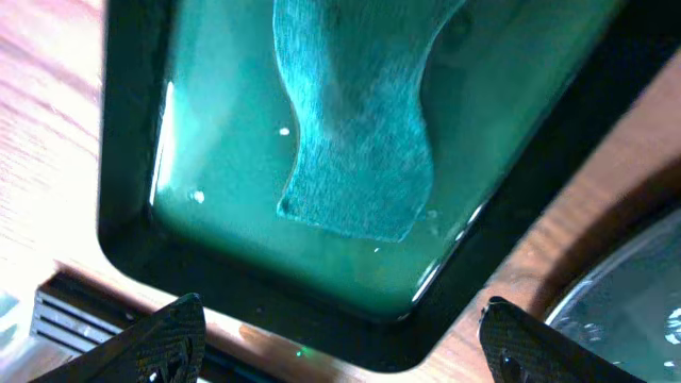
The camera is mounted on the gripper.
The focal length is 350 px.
| farther from lens, the green tray at column 213, row 160 or the surface at column 334, row 197 | green tray at column 213, row 160 |
| the green tray at column 213, row 160 ↔ the surface at column 559, row 235 distance (centimeters) | 19.6 |
| real distance the surface at column 565, row 53 to the surface at column 27, row 88 (centimeters) | 27.6 |
| estimated depth of the surface at column 481, row 305 (centimeters) | 22.1 |
| nearer to lens (the surface at column 565, row 53 / the surface at column 559, row 235) | surface at column 565, row 53 |
| camera-to-surface at column 611, row 321 distance (centimeters) | 20.4 |
